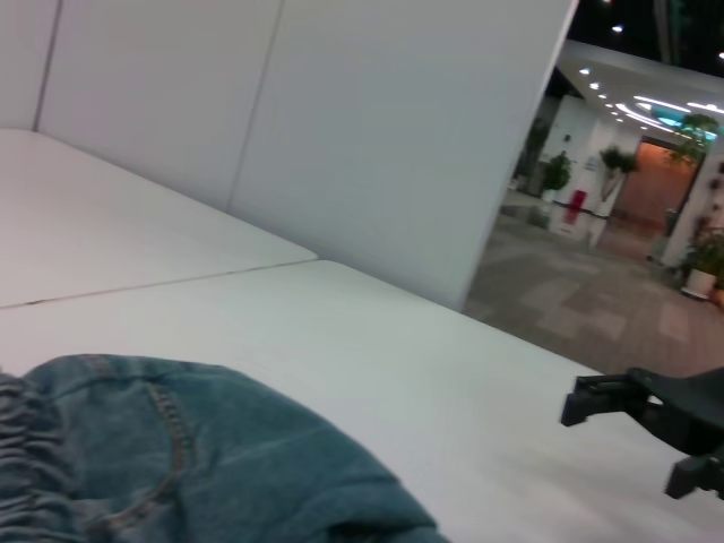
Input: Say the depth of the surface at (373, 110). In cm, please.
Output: 92.4 centimeters
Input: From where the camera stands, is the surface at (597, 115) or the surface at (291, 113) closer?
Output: The surface at (291, 113)
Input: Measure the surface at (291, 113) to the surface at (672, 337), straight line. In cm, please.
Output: 376.3 centimeters
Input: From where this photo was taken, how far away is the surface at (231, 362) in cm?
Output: 53.2 centimeters
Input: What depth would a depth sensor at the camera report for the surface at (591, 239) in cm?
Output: 592.7 centimeters
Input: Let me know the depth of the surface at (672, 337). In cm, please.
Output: 412.3 centimeters
